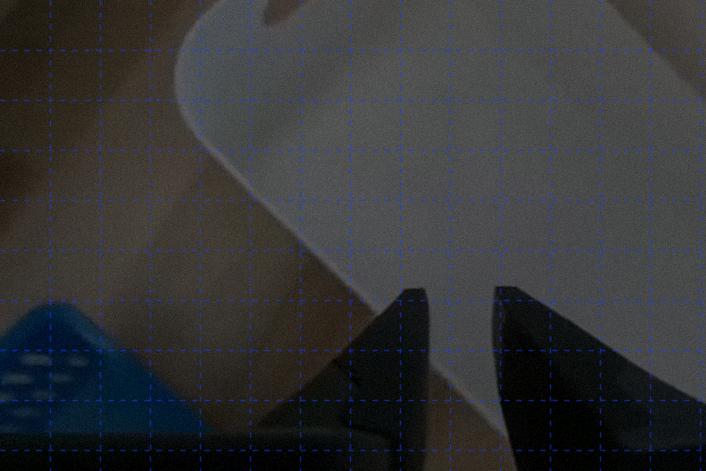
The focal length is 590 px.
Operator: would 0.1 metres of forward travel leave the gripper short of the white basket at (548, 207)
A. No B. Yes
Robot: B. Yes
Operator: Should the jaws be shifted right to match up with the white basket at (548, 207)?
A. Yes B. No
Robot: A. Yes
